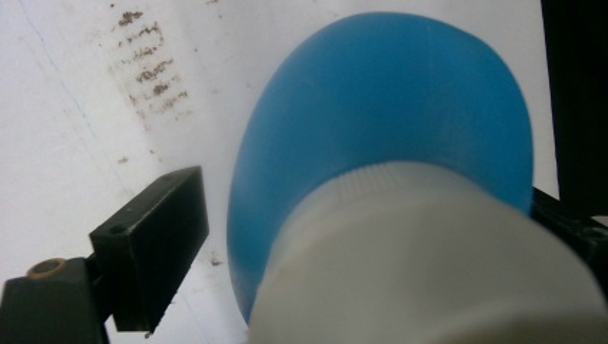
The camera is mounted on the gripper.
The point at x=337, y=22 — depth? Answer in cm. A rough figure will do.
~19cm

What's the depth of the point at x=228, y=192 in this frame? Answer in cm. A rough figure will do.
~23cm

What's the extra depth of the point at x=561, y=89 beyond the point at x=149, y=49? Answer in cm. A rough figure will do.
~12cm

How far does the point at x=50, y=39 lie from the point of view of this shot? Answer in cm. A rough figure will do.
~20cm

I want to know how far the point at x=2, y=222 is from the camera. Answer in cm. A rough figure will do.
~24cm

The point at x=207, y=278: less than 10cm from camera?
no

Now find how far the point at x=2, y=222 is from the point at x=149, y=49. Answer in cm. A rough figure will do.
~19cm

